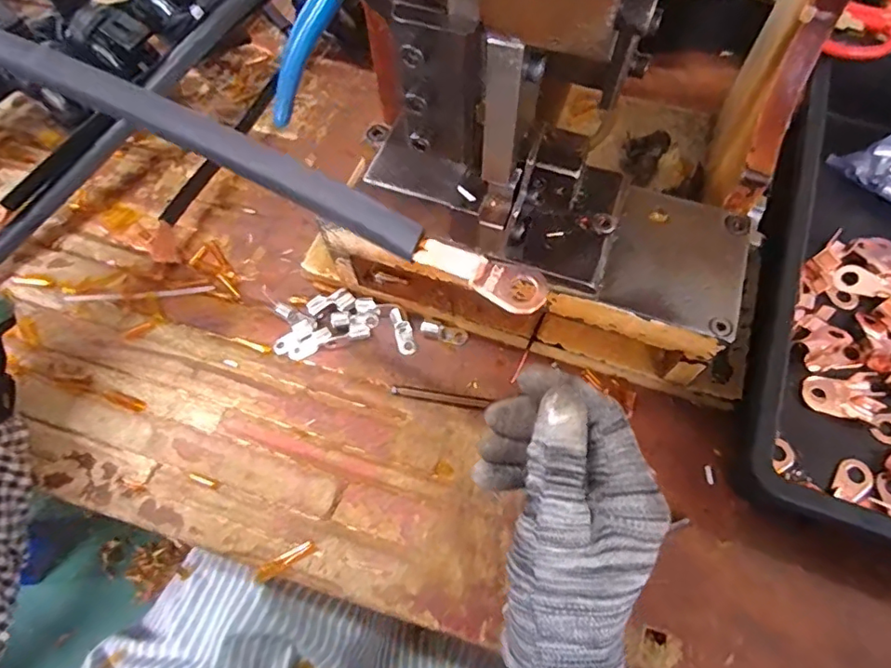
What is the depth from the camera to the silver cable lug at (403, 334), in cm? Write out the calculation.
Opposite edges: (397, 307), (408, 355)
True size across the view ≈ 3.5 cm
Size in pixels = √((408 - 397)² + (355 - 307)²) = 49 px
Focal length ≈ 530 px
Depth = focal length × true size / size in pixels = 530 × 3.5 / 49 = 37.9 cm
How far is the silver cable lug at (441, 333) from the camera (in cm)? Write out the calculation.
Opposite edges: (420, 326), (468, 339)
True size across the view ≈ 3.4 cm
Size in pixels = √((468 - 420)² + (339 - 326)²) = 50 px
Depth = focal length × true size / size in pixels = 530 × 3.4 / 50 = 36.0 cm
